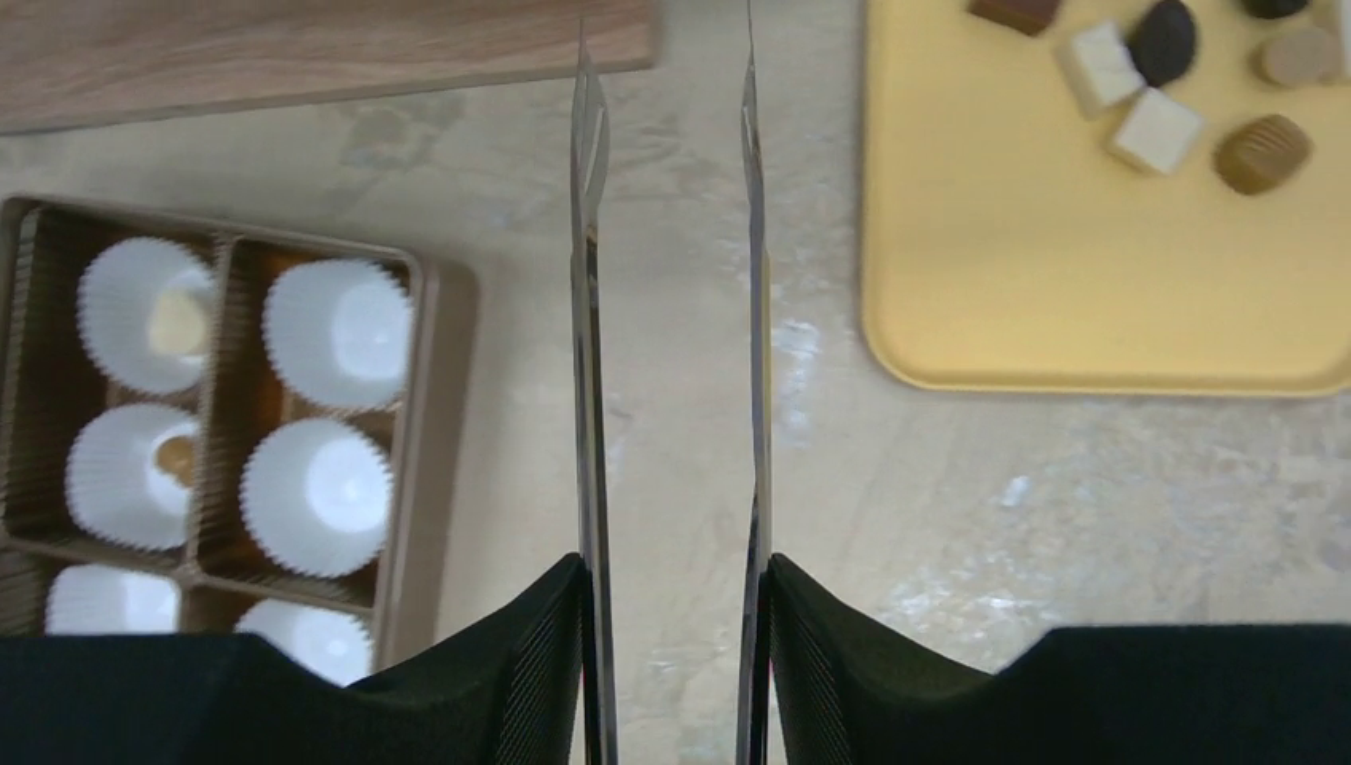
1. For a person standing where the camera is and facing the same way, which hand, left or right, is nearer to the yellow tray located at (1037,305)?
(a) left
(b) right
b
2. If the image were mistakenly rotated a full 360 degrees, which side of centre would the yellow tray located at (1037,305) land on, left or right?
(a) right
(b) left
a
